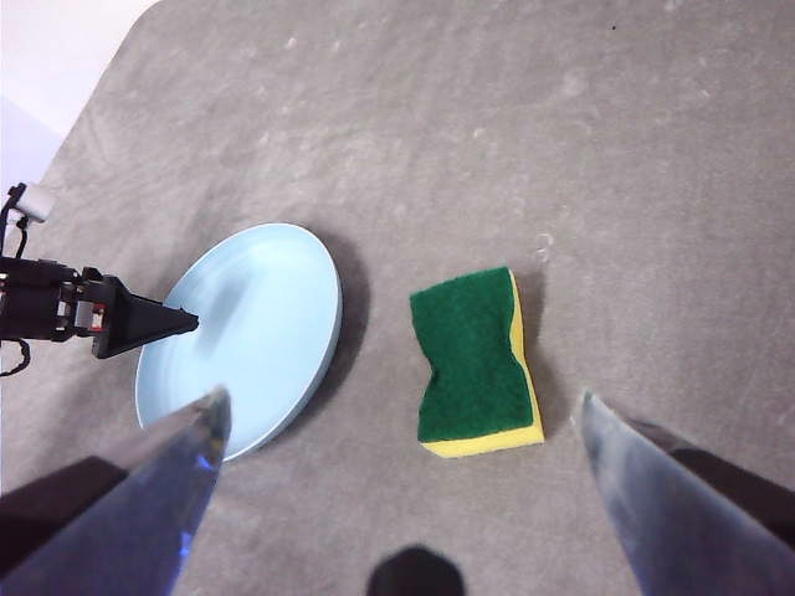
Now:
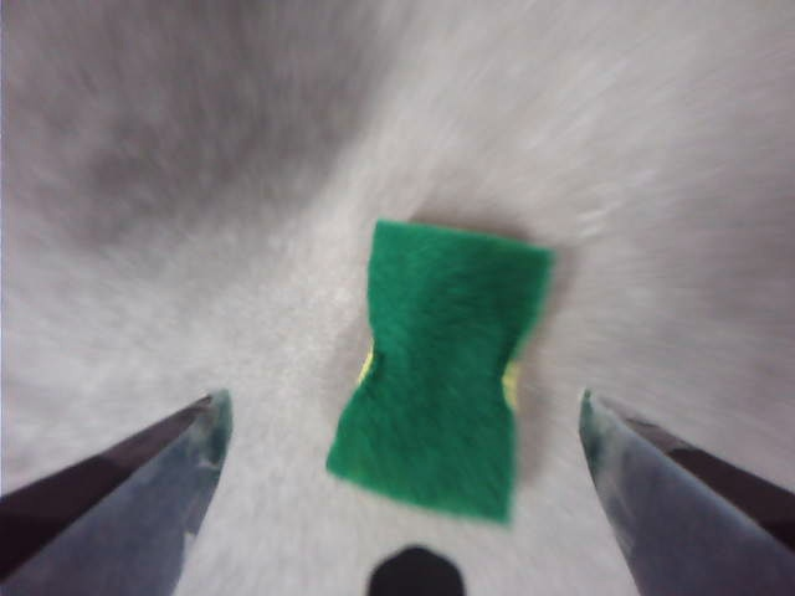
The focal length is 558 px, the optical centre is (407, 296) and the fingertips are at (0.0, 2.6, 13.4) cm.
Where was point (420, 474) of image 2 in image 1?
[471, 415]
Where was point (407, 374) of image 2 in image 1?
[449, 366]
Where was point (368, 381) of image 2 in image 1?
[429, 382]
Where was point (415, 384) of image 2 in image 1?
[455, 369]
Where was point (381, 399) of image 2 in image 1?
[439, 387]
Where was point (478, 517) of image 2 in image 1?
[513, 424]
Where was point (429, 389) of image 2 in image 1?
[463, 367]
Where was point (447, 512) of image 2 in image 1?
[494, 430]
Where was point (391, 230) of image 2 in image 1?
[418, 295]
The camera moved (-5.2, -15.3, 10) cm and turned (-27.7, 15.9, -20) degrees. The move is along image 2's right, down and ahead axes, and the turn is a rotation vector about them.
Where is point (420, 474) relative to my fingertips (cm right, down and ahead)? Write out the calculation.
Match in image 1: (471, 415)
Lens distortion: small
With the camera's turn undone = (471, 415) rotated by (27.7, -15.9, 20) degrees = (318, 130)
Shift in y = 130 - 474 = -344 px
Pixels from centre = 130 - 296 = -166 px
Depth = (focal length * move down - pixels from centre * move ahead) / shift = (558 * (-15.3) - (-166) * 10) / (-344) = (-8537.4 - (-1660)) / (-344) = -6877.4 / (-344) = 20.0 cm
Right of the camera = (x - centre x) * depth / focal length = (420 - 407) * 20.0 / 558 = 0.5 cm
Down from the camera = (y - centre y) * depth / focal length = (474 - 296) * 20.0 / 558 = 6.4 cm
Offset = (right, down, depth) - fingertips = (0.5, 6.4, 20.0) - (0.0, 2.6, 13.4) = (0.5, 3.8, 6.6) cm
Between the fingers? no
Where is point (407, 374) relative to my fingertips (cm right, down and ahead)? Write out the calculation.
Match in image 1: (449, 366)
Lens distortion: small
With the camera's turn undone = (449, 366) rotated by (27.7, -15.9, 20) degrees = (312, 72)
Shift in y = 72 - 374 = -302 px
Pixels from centre = 72 - 296 = -224 px
Depth = (focal length * move down - pixels from centre * move ahead) / shift = (558 * (-15.3) - (-224) * 10) / (-302) = (-8537.4 - (-2240)) / (-302) = -6297.4 / (-302) = 20.9 cm
Right of the camera = (x - centre x) * depth / focal length = (407 - 407) * 20.9 / 558 = 0.0 cm
Down from the camera = (y - centre y) * depth / focal length = (374 - 296) * 20.9 / 558 = 2.9 cm
Offset = (right, down, depth) - fingertips = (0.0, 2.9, 20.9) - (0.0, 2.6, 13.4) = (0.0, 0.3, 7.5) cm
Between the fingers? no
